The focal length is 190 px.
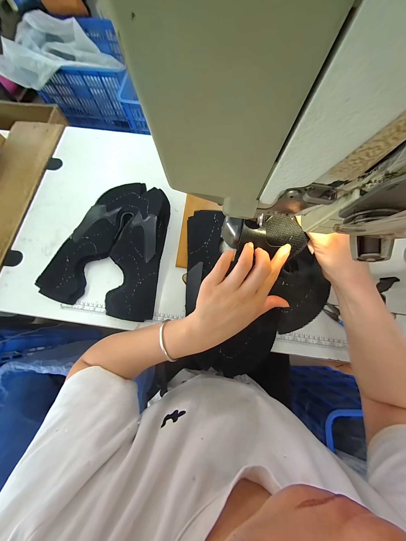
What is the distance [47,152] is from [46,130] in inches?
3.22

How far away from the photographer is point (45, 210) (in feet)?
1.657

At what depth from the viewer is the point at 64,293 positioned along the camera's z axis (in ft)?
1.420

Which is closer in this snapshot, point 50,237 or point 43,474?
point 43,474

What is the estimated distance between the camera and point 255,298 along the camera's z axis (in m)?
0.235

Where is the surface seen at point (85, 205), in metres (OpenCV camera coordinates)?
(-0.324, -0.179, 0.521)

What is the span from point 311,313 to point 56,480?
0.341 m

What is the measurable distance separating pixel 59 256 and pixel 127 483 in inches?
17.54

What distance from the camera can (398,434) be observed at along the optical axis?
23.3 centimetres

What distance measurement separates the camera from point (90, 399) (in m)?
0.241

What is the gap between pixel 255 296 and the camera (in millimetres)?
235

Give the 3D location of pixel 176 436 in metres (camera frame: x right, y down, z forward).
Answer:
(-0.031, 0.190, 0.216)

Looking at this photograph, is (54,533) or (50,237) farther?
(50,237)

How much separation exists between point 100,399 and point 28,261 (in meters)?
0.421

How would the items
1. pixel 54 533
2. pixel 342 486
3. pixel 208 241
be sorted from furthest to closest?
1. pixel 208 241
2. pixel 342 486
3. pixel 54 533

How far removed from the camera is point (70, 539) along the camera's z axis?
0.410 ft

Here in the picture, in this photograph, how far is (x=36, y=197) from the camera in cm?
51.6

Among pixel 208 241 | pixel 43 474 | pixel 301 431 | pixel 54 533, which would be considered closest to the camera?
pixel 54 533

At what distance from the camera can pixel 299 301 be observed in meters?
0.295

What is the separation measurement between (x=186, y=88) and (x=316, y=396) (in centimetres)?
85.2

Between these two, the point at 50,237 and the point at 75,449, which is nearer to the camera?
the point at 75,449

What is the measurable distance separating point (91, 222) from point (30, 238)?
0.184 metres

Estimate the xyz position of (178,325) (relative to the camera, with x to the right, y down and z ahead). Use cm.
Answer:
(-3.5, 8.0, 27.6)
